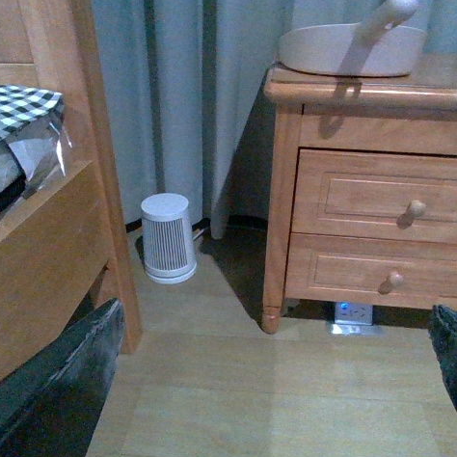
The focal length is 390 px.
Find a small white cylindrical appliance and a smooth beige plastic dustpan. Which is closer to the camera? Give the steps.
Small white cylindrical appliance: pixel (170, 262), depth ≈ 91.1 cm
Smooth beige plastic dustpan: pixel (373, 46), depth ≈ 52.6 cm
Depths: 52.6 < 91.1
Answer: smooth beige plastic dustpan
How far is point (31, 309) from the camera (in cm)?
39.2
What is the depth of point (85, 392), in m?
0.082
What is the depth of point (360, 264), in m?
0.670
